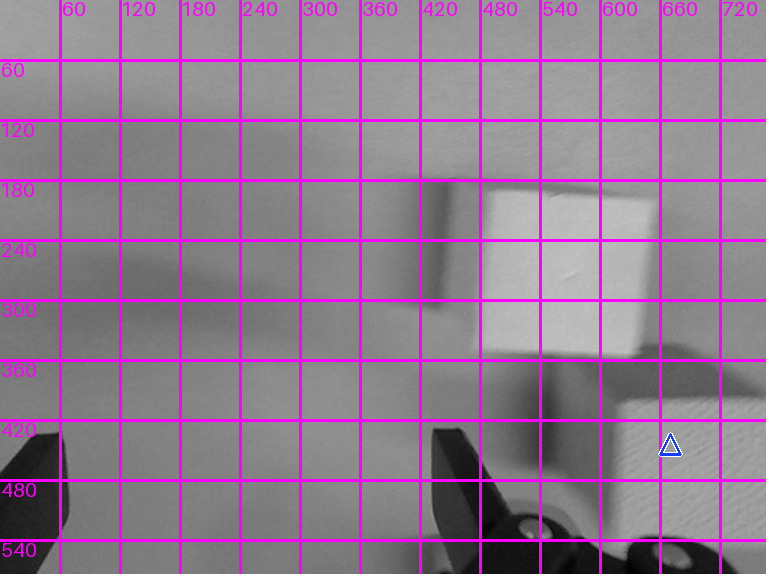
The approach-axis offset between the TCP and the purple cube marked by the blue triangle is 71 mm.
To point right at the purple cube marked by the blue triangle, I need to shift 160 mm to the right and 38 mm down.
